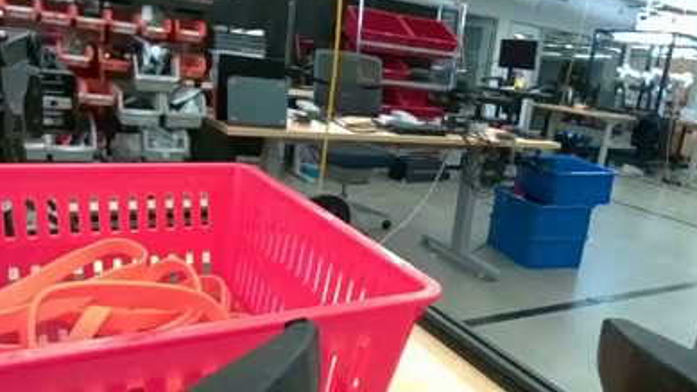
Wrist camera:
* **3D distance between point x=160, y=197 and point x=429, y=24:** 5.38 meters
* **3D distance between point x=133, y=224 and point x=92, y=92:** 2.32 meters
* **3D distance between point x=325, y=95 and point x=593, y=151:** 3.25 meters
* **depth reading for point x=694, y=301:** 3.07 meters
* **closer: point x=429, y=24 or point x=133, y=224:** Point x=133, y=224
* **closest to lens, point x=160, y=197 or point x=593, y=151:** Point x=160, y=197
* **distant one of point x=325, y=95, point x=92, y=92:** Point x=325, y=95
